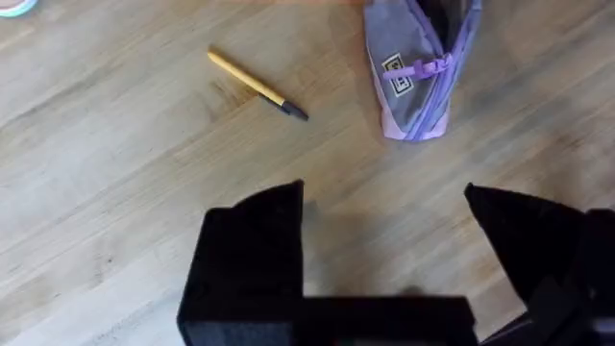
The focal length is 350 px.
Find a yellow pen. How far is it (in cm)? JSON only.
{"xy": [270, 95], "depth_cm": 40.8}
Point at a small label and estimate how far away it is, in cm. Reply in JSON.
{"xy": [402, 85], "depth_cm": 35.5}
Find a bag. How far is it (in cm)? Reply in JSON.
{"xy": [419, 30], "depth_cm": 34.9}
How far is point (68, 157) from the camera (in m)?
0.415
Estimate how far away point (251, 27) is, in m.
0.434
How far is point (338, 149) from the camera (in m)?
0.404
